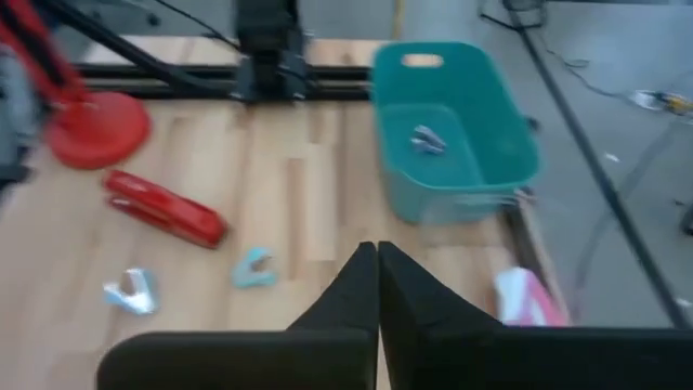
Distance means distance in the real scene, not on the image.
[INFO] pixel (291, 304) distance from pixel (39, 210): 38.4 cm.
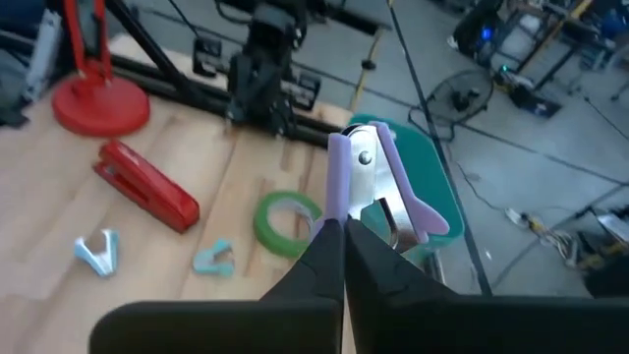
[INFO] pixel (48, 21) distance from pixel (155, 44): 16.9 cm.
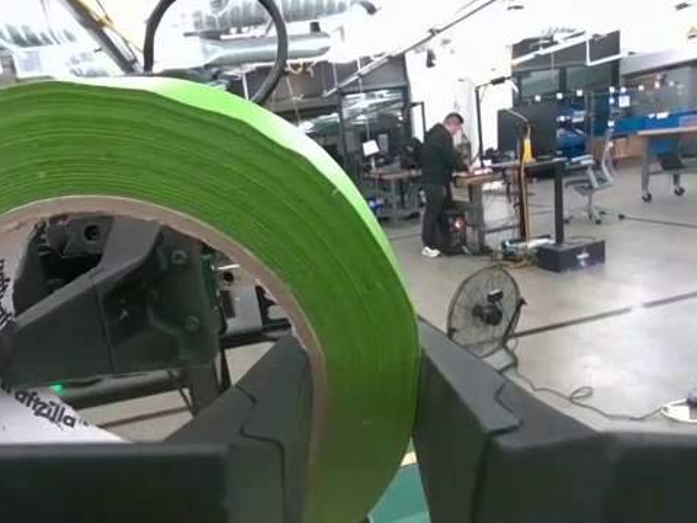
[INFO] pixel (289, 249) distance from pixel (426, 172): 503.2 cm.
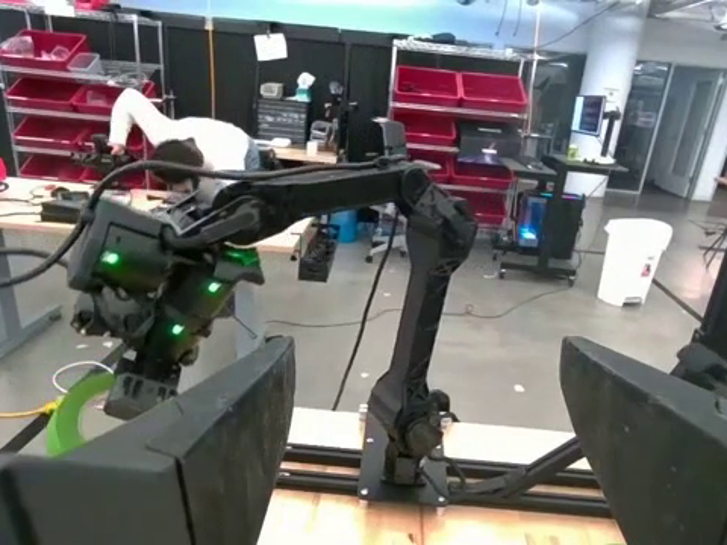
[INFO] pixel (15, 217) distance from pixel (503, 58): 410.7 cm.
